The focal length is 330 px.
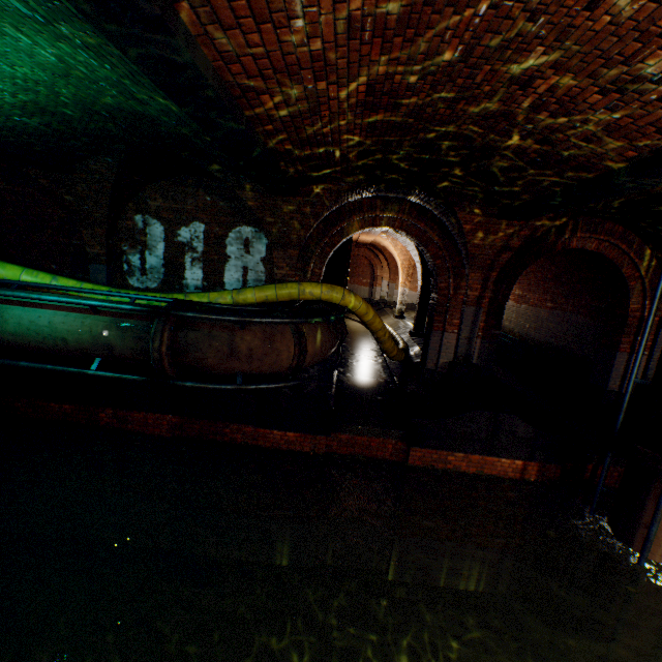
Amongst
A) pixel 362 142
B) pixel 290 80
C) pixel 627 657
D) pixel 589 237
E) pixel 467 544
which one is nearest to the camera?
pixel 290 80

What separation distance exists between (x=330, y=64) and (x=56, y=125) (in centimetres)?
541

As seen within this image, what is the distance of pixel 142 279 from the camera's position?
9.08 meters

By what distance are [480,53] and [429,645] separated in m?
10.0

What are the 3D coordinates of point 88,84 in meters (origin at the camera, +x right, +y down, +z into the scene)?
(-2.96, -3.01, 4.04)

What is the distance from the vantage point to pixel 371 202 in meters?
8.30

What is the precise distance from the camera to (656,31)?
88.7 inches

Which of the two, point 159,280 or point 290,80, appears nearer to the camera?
point 290,80

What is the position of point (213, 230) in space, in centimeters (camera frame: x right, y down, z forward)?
(-310, -266, 873)

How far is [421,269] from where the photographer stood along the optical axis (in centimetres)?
1355

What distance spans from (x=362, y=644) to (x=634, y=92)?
977 centimetres

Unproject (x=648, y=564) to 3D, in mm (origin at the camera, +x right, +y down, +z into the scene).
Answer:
(5171, 3804, 5398)

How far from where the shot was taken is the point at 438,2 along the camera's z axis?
229cm

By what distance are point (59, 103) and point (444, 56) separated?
538 centimetres

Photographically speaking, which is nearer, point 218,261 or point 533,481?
point 533,481

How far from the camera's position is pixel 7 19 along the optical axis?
115 inches

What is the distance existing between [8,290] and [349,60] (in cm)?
614

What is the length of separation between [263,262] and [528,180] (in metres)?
6.13

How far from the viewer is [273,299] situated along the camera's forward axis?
731 cm

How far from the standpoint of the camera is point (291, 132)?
429 cm

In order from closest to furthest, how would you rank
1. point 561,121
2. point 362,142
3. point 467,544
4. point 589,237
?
point 561,121 → point 362,142 → point 467,544 → point 589,237

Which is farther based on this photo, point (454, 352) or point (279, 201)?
point (454, 352)

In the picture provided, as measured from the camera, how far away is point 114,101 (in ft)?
14.6
